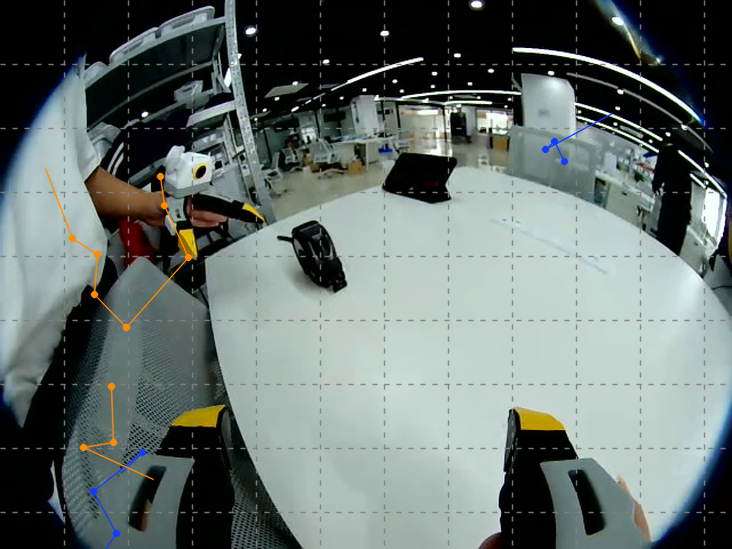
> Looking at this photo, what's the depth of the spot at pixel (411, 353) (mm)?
242 millimetres
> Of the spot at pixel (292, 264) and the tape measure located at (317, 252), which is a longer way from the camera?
The spot at pixel (292, 264)
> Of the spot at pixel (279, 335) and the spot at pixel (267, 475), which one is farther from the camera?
The spot at pixel (279, 335)
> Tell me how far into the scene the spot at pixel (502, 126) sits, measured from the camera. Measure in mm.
3846 millimetres
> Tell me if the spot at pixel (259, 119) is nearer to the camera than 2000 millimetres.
No
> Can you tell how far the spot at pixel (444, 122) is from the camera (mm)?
4550 millimetres
